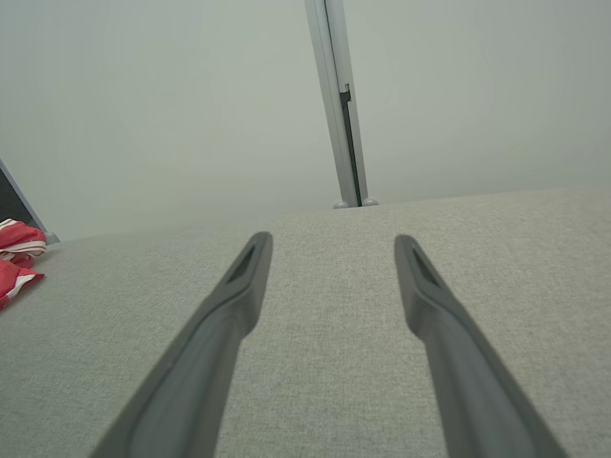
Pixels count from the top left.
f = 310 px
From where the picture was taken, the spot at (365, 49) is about 22.7 in away.
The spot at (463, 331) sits 2.6 in from the camera.
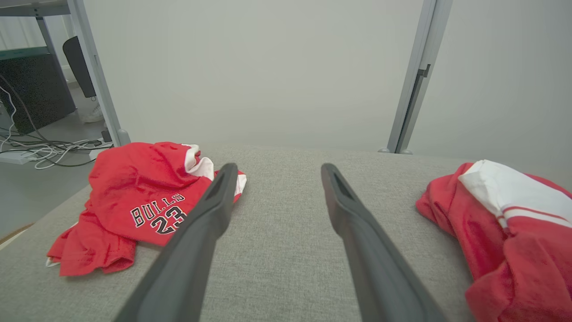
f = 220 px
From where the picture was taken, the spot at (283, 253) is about 8.6 in away.
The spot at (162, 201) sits 10.8 in from the camera.
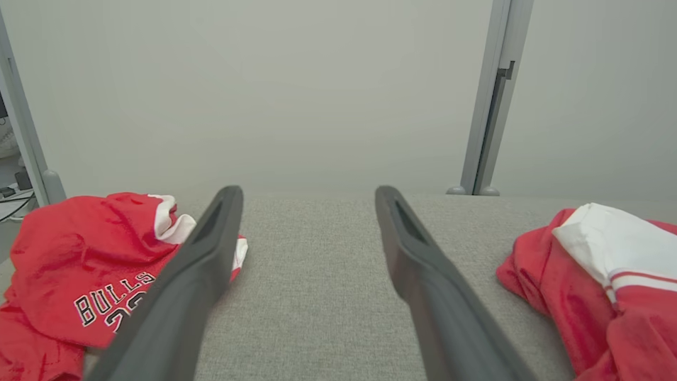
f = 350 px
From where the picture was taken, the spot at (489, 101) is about 26.9 in away.
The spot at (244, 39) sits 25.3 in from the camera.
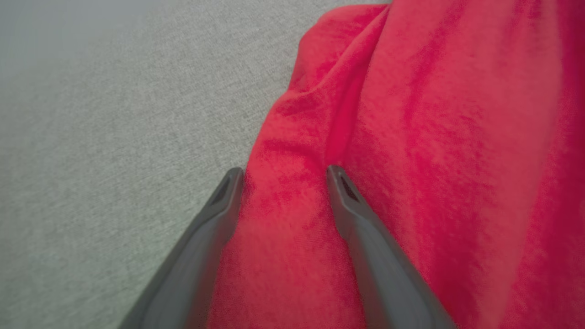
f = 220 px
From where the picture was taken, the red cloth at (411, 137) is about 3.6 in away.
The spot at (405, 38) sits 4.1 in from the camera.
